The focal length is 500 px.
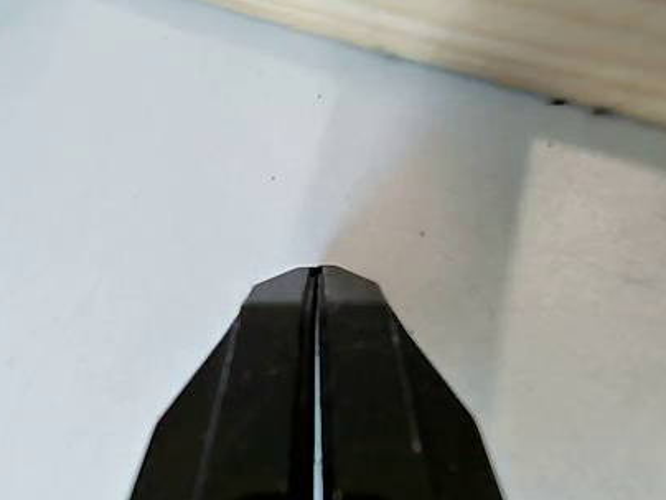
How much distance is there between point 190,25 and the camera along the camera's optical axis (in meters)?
0.14

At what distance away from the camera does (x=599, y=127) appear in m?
0.11

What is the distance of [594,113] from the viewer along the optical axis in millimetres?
114

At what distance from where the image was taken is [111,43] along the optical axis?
0.463 ft

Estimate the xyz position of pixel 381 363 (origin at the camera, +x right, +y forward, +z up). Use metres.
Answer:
(0.006, 0.066, -0.015)

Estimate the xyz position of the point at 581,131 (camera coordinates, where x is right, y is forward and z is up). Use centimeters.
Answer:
(5.4, 11.2, 2.6)

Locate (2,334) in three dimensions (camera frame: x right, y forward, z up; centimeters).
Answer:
(-7.7, 11.3, -1.9)

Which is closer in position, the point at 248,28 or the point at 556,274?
the point at 556,274

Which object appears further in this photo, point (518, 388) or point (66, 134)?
point (66, 134)

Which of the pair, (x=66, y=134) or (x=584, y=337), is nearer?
(x=584, y=337)

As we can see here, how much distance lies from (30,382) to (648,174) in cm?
14.0

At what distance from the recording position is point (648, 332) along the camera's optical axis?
0.314 feet

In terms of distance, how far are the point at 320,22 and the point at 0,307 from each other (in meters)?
0.11

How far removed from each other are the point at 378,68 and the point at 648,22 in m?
0.06

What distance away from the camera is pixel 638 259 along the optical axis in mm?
101

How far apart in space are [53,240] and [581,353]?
0.392 feet

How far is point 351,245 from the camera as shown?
11.1 cm

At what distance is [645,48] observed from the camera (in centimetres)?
9.7

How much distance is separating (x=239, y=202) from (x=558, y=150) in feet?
0.23

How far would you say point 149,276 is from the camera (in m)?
0.11

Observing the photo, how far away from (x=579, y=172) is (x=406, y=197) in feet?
0.12
